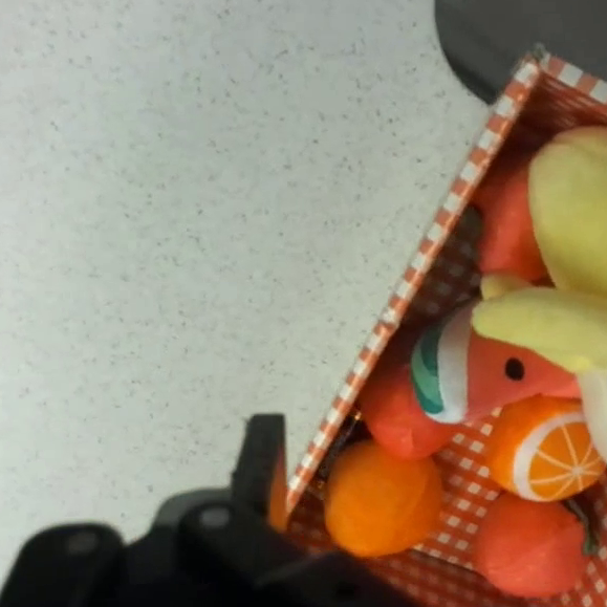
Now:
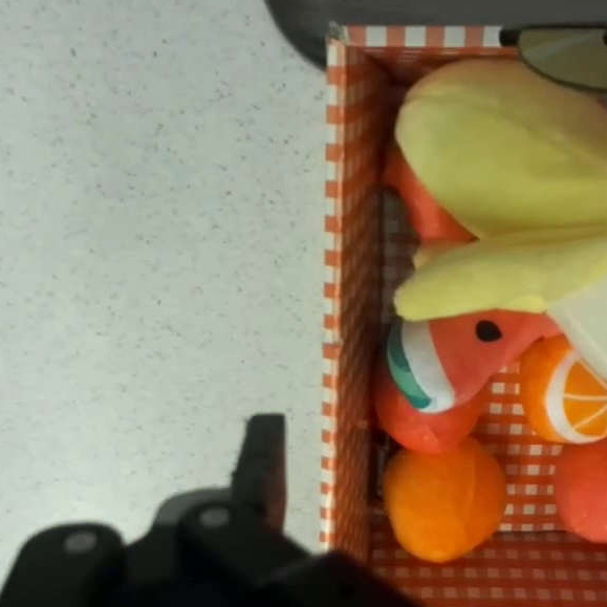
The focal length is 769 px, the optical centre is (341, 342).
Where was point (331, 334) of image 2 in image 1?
[391, 314]
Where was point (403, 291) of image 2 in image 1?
[488, 305]
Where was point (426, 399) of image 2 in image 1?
[439, 407]
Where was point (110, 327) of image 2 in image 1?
[138, 215]
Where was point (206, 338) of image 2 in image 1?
[224, 264]
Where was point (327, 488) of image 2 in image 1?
[315, 450]
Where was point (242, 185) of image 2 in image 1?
[329, 140]
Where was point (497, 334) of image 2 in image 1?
[520, 375]
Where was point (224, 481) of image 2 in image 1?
[174, 403]
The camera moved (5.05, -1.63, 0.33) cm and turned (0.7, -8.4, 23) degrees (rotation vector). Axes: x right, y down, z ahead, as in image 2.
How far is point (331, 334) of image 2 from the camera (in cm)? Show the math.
In image 1: (391, 314)
Lens distortion: small
With the camera's turn undone = (391, 314) rotated by (-0.7, 8.4, -23) degrees = (490, 282)
Parallax in x = 490 - 331 = 159 px
Pixels from centre = 490 - 341 = 149 px
Depth = (focal length · move right - pixels from centre · move ahead) / parallax = (769 · 5.05 - 149 · 0.33) / 159 = (3883.45 - 49.17) / 159 = 3834.28 / 159 = 24.1 cm
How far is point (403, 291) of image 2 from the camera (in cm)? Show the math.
In image 1: (488, 305)
Lens distortion: small
With the camera's turn undone = (488, 305) rotated by (-0.7, 8.4, -23) degrees = (580, 234)
Parallax in x = 580 - 403 = 177 px
Pixels from centre = 580 - 341 = 239 px
Depth = (focal length · move right - pixels from centre · move ahead) / parallax = (769 · 5.05 - 239 · 0.33) / 177 = (3883.45 - 78.87) / 177 = 3804.58 / 177 = 21.5 cm
